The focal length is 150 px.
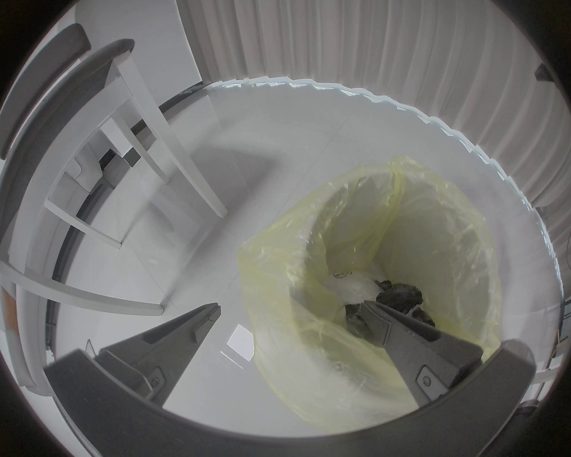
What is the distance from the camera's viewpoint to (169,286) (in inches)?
13.68

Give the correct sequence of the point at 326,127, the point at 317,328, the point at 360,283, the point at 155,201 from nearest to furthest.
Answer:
the point at 317,328, the point at 360,283, the point at 155,201, the point at 326,127

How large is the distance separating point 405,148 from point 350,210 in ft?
2.169

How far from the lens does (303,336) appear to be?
8.6 centimetres

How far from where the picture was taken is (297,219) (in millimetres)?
126

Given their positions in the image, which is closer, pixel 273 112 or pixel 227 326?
pixel 227 326

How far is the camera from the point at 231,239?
1.290ft

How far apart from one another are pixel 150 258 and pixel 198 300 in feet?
0.793

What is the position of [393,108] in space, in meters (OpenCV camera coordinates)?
(0.715, -0.802, 0.712)

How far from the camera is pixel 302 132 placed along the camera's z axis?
581 mm

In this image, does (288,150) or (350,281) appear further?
(288,150)

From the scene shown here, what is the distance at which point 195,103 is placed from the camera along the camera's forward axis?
101.1 cm

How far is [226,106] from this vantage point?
0.836 meters

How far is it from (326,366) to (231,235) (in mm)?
372

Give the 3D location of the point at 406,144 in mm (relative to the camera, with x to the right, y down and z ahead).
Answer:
(544, -383, 525)

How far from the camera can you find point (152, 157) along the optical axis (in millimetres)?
666

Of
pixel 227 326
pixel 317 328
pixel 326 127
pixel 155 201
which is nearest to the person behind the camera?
pixel 317 328

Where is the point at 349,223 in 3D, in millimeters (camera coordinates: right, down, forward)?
(76, -8, 175)

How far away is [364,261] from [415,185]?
0.526 feet

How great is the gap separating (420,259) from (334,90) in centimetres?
123.9

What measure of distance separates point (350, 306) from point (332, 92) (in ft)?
4.074

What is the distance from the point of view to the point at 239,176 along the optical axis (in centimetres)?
49.2
